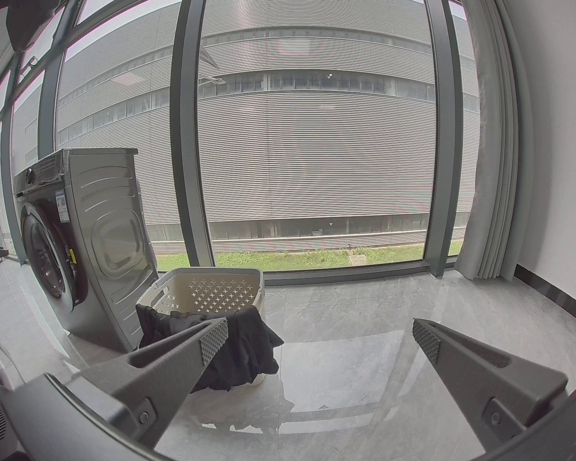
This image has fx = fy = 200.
**How long would a straight line from the basket at 207,286 to pixel 176,68 be? [inches]**
40.8

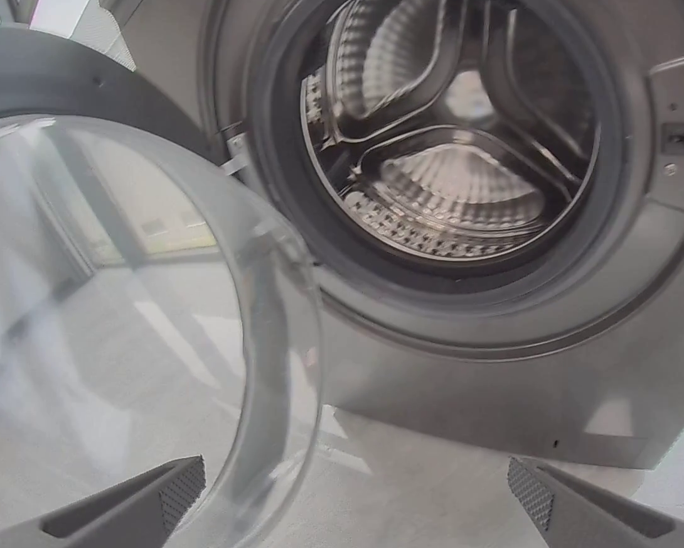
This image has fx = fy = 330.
**How long would a straight line from pixel 237,17 to pixel 647,332 be? [inches]**
17.6

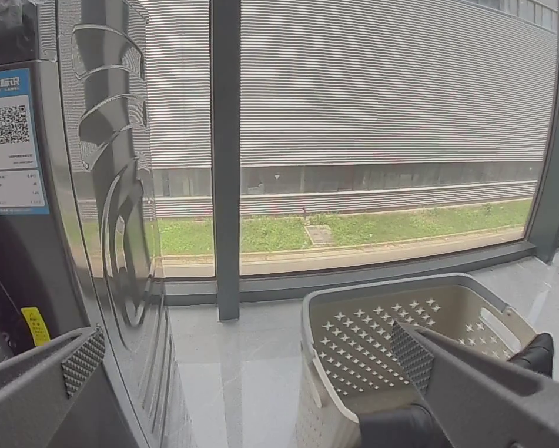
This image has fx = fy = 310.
**How long would a straight line from pixel 293,99 to pixel 445,91 be? [inches]**
21.6

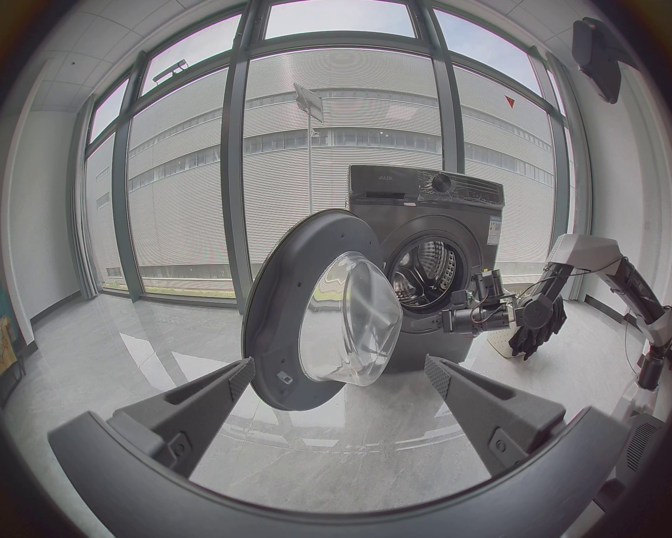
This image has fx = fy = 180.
**How long would a straight line from pixel 476,168 to the pale ribbed building at 350,140 be? [inches]**
36.7

